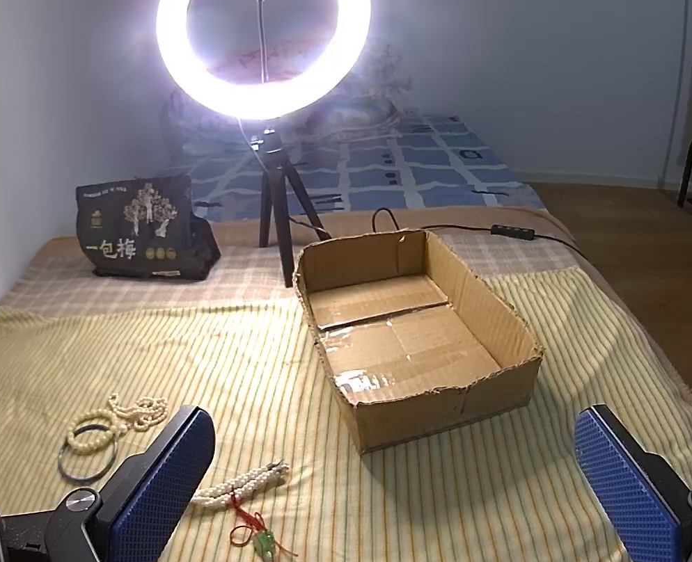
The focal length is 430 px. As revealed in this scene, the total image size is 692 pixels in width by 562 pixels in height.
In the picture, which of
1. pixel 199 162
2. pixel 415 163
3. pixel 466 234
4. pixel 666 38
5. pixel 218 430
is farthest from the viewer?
pixel 666 38

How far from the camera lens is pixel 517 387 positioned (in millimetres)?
322

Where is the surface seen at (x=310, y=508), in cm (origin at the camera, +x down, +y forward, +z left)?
(16.9, 28.8, 3.0)

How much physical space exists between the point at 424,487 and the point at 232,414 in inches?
7.28

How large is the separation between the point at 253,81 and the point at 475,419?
45.3 cm

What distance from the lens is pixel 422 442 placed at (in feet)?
1.09

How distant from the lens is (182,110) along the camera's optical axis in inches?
46.71

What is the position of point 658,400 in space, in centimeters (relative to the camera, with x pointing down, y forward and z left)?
(11.7, 32.0, -29.7)

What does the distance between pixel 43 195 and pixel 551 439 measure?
3.116ft

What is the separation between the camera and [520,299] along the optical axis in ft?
1.58

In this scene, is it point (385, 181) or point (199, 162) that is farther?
point (199, 162)

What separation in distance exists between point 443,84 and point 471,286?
1.46 meters

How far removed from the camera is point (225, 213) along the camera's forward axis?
81.4 cm

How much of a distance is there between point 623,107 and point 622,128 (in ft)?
0.34

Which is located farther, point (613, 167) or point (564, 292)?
point (613, 167)

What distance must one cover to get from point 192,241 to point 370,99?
84.9cm

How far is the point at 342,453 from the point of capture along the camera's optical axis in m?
0.33

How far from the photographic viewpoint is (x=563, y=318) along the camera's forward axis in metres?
0.44

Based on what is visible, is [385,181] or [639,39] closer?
[385,181]

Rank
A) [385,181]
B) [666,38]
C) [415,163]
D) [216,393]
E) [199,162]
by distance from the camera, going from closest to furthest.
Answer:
[216,393] < [385,181] < [415,163] < [199,162] < [666,38]

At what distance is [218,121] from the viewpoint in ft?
3.98

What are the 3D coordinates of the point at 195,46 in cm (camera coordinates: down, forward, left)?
(-28.7, 45.1, 19.3)

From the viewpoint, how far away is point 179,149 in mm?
1262
